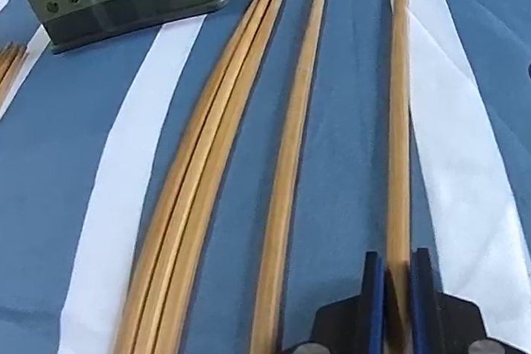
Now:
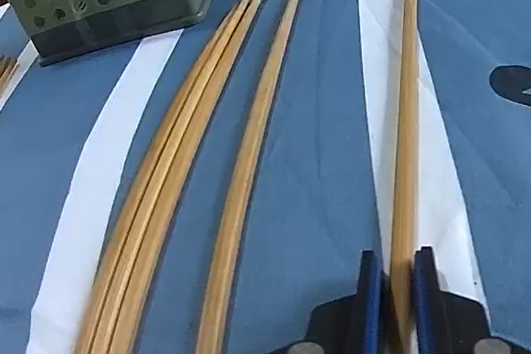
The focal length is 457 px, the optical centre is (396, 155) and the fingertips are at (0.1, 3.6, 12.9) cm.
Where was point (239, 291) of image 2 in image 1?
[292, 283]
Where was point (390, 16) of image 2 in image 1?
[421, 3]
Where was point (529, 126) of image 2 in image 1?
out of view
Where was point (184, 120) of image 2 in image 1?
[220, 106]
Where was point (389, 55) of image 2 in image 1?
[425, 42]
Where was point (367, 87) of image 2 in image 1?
[405, 73]
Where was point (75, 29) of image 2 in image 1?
[91, 14]
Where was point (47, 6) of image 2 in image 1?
out of view
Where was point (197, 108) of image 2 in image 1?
[232, 94]
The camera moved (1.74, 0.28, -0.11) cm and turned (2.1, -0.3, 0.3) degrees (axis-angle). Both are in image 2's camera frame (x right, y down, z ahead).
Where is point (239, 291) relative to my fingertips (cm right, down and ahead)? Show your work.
Same point in image 1: (292, 283)
Lens distortion: too large to triangulate
Estimated depth ~ 12.9 cm
Right of the camera ~ -4.8 cm
Down from the camera ~ 4.1 cm
From the fingertips = (right, down, depth) - fingertips = (-4.8, 4.1, 12.9) - (0.1, 3.6, 12.9) = (-4.9, 0.5, 0.0) cm
If I closed now, would that point be between the fingertips? maybe
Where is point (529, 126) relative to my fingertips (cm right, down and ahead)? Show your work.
Same point in image 1: out of view, so can't triangulate
Estimated depth ~ 16.8 cm
Right of the camera ~ 5.1 cm
Down from the camera ~ -1.1 cm
From the fingertips = (right, down, depth) - fingertips = (5.1, -1.1, 16.8) - (0.1, 3.6, 12.9) = (5.0, -4.7, 3.9) cm
If I closed now, would that point be between the fingertips? no
